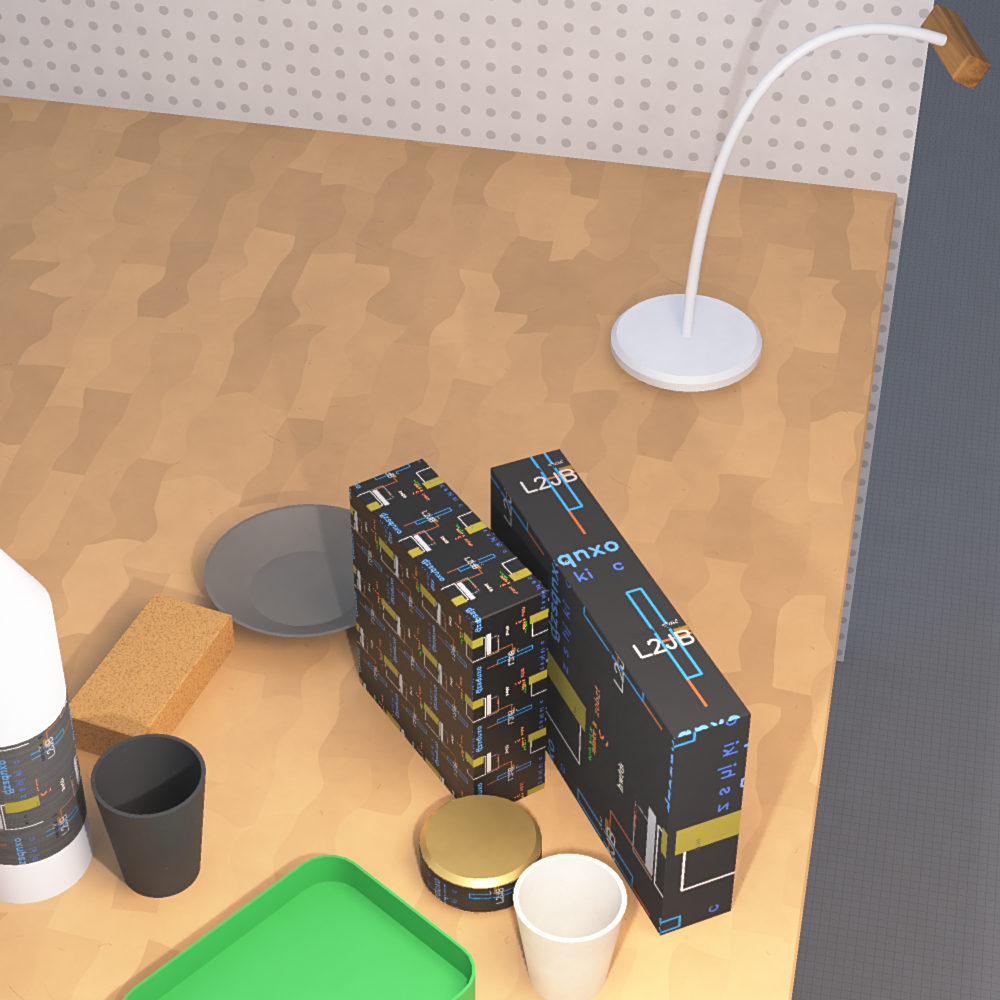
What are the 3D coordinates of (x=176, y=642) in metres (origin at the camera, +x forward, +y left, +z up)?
(1.723, 0.245, -0.108)

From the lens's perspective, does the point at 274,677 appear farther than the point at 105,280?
No

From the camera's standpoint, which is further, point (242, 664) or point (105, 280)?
point (105, 280)

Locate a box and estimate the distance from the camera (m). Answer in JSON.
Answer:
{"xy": [151, 674], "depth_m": 1.696}

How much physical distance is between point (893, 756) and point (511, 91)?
871 millimetres

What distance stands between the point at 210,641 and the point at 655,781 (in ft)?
1.345

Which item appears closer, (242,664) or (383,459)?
(242,664)

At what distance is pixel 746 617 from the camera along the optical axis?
1.795 metres

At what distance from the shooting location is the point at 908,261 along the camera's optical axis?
10.908ft

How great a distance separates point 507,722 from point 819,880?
94.1 cm

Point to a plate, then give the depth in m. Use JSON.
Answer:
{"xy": [286, 571], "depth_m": 1.830}

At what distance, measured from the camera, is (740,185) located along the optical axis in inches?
89.71

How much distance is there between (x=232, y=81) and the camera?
2.343 meters

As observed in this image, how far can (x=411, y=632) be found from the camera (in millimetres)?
1607

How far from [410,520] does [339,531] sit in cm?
27.6

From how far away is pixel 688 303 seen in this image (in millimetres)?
2027

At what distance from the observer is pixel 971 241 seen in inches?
132.48

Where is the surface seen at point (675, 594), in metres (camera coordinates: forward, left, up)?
(1.815, -0.140, -0.075)

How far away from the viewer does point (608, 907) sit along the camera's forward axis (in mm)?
1504
